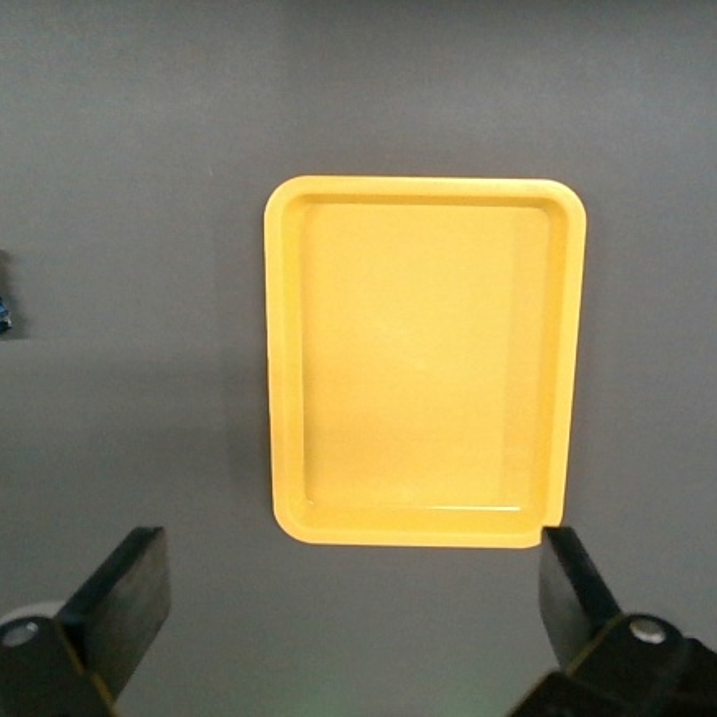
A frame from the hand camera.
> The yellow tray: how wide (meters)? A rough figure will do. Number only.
0.26
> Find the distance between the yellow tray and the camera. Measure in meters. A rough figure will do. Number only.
0.56
